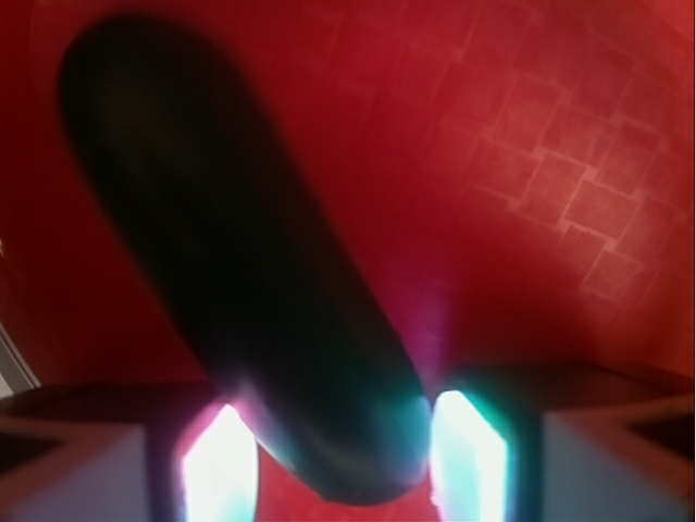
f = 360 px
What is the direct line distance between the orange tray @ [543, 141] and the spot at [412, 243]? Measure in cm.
3cm
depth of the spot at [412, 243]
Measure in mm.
64mm
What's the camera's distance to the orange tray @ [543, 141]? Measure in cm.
6cm
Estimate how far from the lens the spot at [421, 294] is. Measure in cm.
7cm
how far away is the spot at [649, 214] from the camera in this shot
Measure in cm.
6cm
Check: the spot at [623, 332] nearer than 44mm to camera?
no
